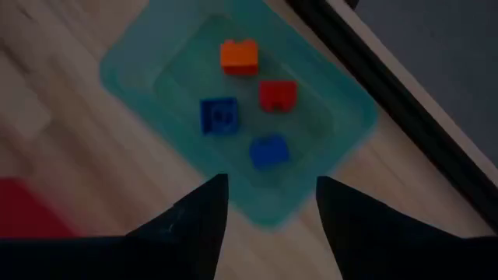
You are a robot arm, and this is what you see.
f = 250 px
Where do I need to move, side to side and up and down, to be pointing at the orange block @ (x=239, y=56)?
Answer:
left 22 mm, up 48 mm
Where do I need to move, side to side and up and down, to be pointing at the red block @ (x=277, y=95)?
Answer:
right 11 mm, up 17 mm
Robot self-check: advance 100 mm in gripper direction; still short of the orange block @ (x=239, y=56)?
Answer:
yes
